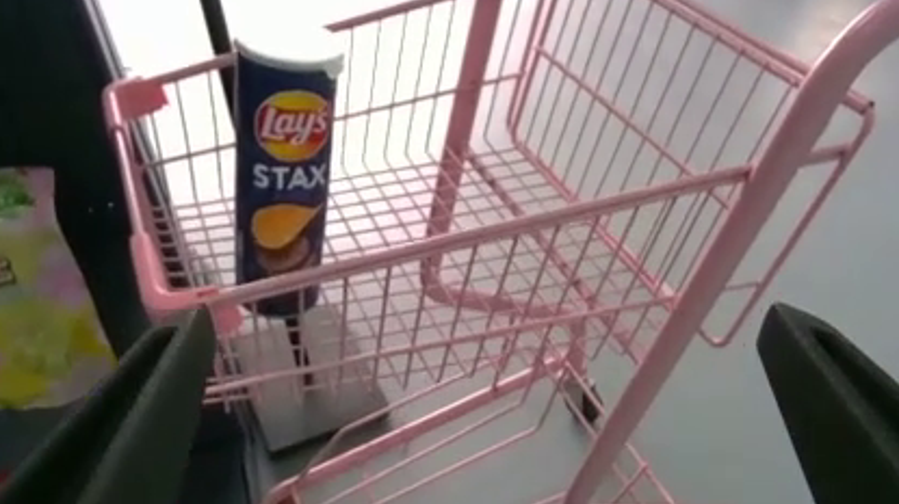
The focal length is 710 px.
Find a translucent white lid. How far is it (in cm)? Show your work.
Position in the image: (297, 48)
Edges: (237, 36), (344, 56)
Size in pixels = √((344 − 237)² + (56 − 36)²) = 109 px
Actual size ≈ 6.4 cm
Depth = focal length × actual size ÷ size in pixels = 710 × 6.4 ÷ 109 = 41.7 cm
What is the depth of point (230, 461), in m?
1.002
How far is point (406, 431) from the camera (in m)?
1.158
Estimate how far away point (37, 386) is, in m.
0.606
